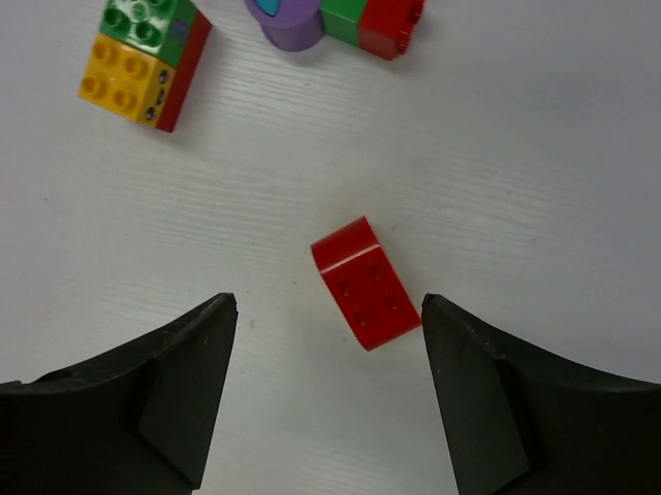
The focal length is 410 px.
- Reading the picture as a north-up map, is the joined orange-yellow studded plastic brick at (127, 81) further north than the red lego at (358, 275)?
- Yes.
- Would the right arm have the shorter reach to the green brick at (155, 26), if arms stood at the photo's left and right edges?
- No.
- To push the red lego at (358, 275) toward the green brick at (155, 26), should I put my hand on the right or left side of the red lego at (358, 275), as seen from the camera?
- Right.
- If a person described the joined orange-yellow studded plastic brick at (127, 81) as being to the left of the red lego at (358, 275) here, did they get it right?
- Yes.
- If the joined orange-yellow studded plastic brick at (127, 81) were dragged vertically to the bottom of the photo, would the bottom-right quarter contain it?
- No.
